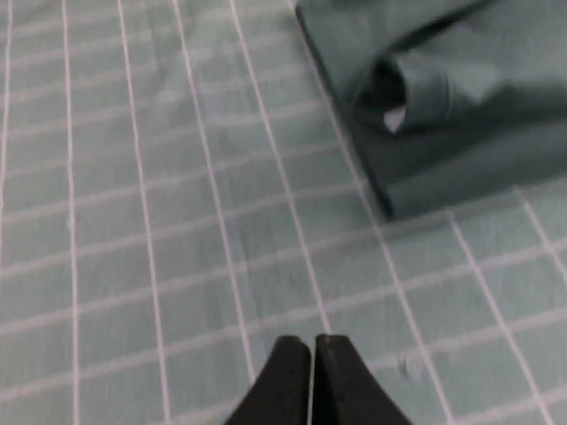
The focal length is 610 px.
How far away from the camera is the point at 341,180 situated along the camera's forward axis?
0.41 m

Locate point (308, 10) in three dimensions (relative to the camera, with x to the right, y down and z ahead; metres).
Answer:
(0.021, -0.166, 0.505)

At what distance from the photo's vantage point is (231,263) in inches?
14.93

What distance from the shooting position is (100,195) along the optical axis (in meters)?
0.42

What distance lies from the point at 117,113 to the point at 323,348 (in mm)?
394

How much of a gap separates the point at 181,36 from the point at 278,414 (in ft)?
1.54

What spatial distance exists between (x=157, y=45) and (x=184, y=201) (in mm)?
166

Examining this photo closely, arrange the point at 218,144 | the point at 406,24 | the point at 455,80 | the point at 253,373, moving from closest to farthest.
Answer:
1. the point at 253,373
2. the point at 455,80
3. the point at 218,144
4. the point at 406,24

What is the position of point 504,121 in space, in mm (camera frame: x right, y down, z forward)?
(139, -57, 383)

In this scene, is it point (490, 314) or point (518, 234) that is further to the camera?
point (518, 234)

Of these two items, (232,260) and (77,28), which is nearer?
(232,260)

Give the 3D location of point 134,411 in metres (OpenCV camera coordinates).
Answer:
(-0.080, 0.107, 0.329)

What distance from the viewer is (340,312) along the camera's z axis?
13.92 inches

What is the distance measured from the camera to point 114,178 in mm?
429

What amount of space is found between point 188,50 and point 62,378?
0.916ft

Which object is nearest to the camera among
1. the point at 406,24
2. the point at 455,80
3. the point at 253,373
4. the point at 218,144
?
the point at 253,373

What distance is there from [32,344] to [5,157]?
0.517 ft

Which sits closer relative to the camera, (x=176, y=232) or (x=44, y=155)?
(x=176, y=232)

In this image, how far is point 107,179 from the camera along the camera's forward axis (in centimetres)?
42.9

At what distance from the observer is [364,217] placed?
0.39 m

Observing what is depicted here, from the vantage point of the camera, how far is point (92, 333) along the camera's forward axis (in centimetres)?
35.9

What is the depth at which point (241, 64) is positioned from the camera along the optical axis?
0.49 m

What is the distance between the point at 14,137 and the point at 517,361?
0.38m
